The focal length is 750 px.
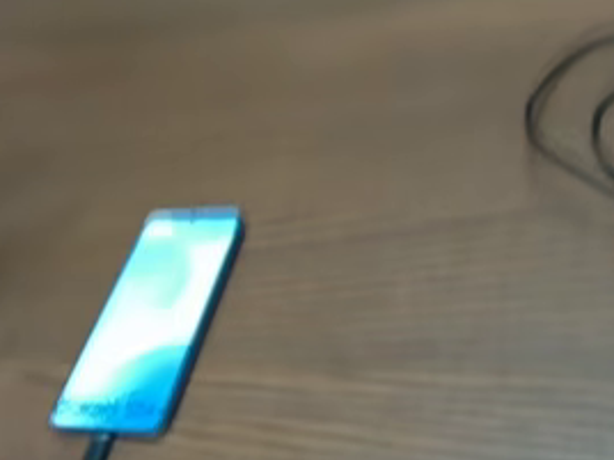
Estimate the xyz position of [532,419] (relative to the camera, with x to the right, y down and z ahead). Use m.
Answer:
(0.109, 0.092, 0.347)

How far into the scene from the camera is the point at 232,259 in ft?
1.581

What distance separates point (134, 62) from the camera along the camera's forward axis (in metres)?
0.711

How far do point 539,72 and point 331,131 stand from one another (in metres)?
0.157

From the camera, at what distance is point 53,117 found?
0.684 meters

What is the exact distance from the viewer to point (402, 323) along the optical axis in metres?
0.410

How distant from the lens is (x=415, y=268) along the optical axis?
0.434 metres

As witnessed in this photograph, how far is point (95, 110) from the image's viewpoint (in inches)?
26.41

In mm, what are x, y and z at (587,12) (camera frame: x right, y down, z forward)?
(217, -168, 555)

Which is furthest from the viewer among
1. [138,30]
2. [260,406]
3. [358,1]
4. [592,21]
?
[138,30]

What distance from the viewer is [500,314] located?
39.3cm

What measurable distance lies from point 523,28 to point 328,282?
0.891 feet

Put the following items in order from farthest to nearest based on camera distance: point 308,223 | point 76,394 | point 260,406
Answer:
point 308,223 → point 76,394 → point 260,406

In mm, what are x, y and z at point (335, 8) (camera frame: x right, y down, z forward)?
(27, -200, 674)

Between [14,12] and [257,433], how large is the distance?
575 millimetres

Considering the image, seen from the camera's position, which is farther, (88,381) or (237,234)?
(237,234)

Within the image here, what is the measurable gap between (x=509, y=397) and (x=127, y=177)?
350mm

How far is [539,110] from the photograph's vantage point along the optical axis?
49.5 cm

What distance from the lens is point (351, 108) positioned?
0.562 metres

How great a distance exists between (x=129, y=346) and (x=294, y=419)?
119 mm

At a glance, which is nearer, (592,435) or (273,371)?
(592,435)

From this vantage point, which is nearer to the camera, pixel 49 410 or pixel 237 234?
pixel 49 410

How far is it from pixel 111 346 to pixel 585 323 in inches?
10.79
